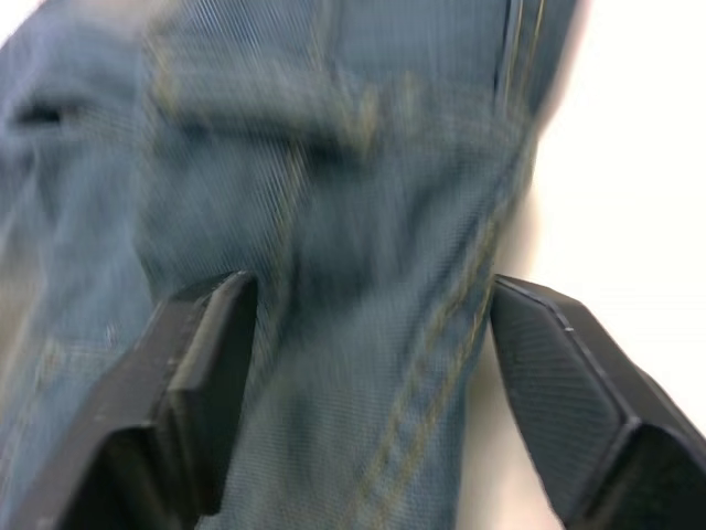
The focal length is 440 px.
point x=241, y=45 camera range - 0.096 m
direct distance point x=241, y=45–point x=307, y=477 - 0.099 m
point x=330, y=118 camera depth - 0.092 m
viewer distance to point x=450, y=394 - 0.090 m
